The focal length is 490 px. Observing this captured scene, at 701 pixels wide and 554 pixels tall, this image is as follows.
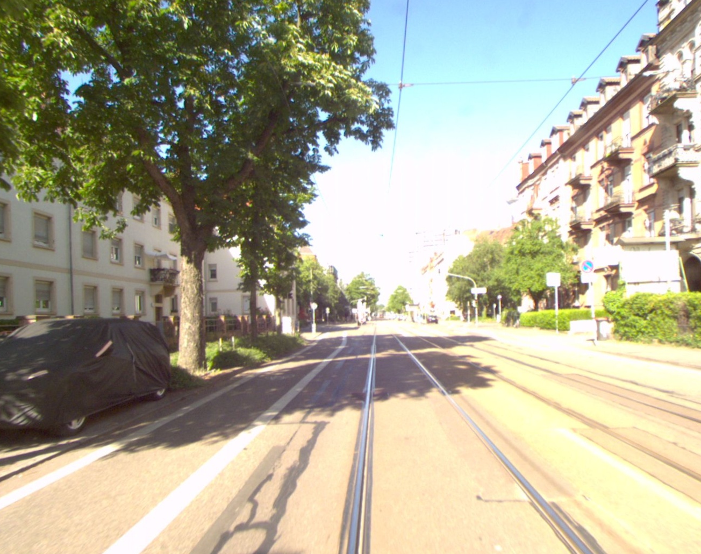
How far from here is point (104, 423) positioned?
8.37 meters

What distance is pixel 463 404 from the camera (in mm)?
8495

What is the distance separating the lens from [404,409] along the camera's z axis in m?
8.28

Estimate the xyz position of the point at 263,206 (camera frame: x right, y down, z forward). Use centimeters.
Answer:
(-319, -251, 1862)

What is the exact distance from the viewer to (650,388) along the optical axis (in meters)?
9.65

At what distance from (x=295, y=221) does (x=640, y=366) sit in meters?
14.4

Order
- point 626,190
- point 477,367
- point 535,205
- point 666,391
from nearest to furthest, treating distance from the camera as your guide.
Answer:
point 666,391 < point 477,367 < point 626,190 < point 535,205

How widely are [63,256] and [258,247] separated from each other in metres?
11.1

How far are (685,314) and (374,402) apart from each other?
13925 millimetres

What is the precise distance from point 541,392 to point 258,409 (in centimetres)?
557

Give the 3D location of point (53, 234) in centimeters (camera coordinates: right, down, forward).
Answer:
(-1383, -186, 2386)

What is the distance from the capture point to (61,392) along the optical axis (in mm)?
6759

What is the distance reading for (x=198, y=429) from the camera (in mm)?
7632

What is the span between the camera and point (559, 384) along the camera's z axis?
34.7 ft

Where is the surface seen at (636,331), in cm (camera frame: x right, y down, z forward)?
(1208, 232, 1994)

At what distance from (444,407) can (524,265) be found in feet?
108

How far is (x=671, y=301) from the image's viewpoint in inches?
689

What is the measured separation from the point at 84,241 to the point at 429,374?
21.3m

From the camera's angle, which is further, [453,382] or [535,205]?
[535,205]

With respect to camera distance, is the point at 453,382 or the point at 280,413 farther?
the point at 453,382

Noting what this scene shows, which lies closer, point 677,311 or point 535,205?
point 677,311

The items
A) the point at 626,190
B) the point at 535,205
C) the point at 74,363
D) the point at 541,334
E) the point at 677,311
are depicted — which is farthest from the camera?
the point at 535,205

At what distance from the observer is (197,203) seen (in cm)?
1489
